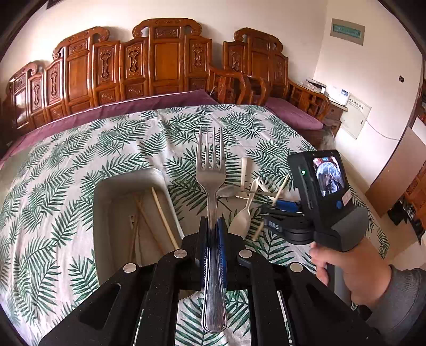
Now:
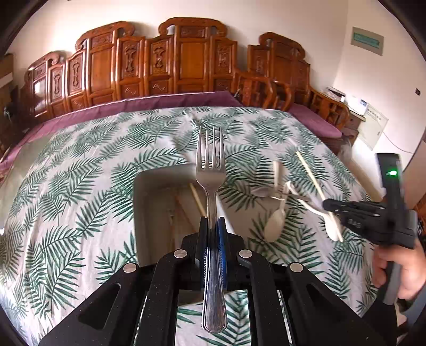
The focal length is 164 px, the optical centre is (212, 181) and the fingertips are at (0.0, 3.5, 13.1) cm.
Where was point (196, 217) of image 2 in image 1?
[156, 222]
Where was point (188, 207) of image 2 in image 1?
[148, 212]
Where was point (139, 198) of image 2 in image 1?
[103, 206]
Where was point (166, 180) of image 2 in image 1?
[127, 186]
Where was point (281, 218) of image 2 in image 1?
[246, 218]
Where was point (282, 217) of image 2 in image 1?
[247, 217]
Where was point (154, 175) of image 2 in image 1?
[115, 182]
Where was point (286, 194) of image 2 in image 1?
[253, 192]
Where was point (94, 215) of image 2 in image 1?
[66, 224]
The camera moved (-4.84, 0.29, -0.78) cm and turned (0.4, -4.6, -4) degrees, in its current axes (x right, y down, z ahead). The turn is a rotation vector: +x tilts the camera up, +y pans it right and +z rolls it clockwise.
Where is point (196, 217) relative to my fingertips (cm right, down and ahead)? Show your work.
Same point in image 1: (156, 222)
Lens distortion: too large to triangulate
Depth ≈ 26.3 cm
Right of the camera ≈ -2.6 cm
Down from the camera ≈ 6.0 cm
From the fingertips = (right, down, depth) - fingertips = (-2.6, 6.0, 26.3) - (0.0, 3.5, 13.1) = (-2.6, 2.5, 13.2) cm
Between the fingers? no
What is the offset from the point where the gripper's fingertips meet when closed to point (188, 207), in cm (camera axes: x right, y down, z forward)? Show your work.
Same point in image 1: (148, 212)
Lens distortion: too large to triangulate
Depth ≈ 27.4 cm
Right of the camera ≈ -4.2 cm
Down from the camera ≈ 4.5 cm
From the fingertips = (right, down, depth) - fingertips = (-4.2, 4.5, 27.4) - (0.0, 3.5, 13.1) = (-4.2, 1.0, 14.3) cm
Between the fingers? no
